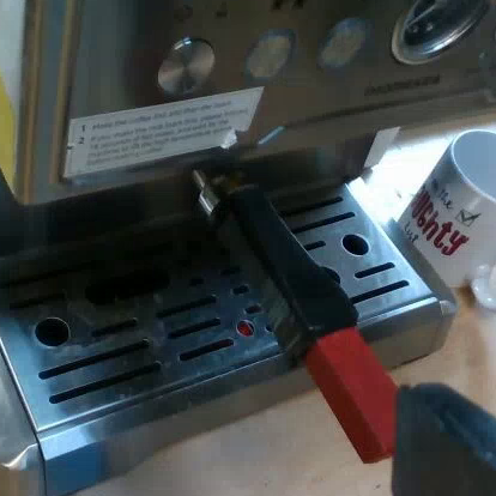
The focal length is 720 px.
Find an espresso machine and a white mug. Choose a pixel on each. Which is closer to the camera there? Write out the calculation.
Espresso machine: pixel (47, 119), depth ~ 21.1 cm
White mug: pixel (470, 211), depth ~ 51.4 cm
Comparison: 21.1 < 51.4
Closer to the camera: espresso machine
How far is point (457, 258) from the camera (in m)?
0.547
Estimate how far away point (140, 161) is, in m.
0.244
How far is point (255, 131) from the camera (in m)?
0.260
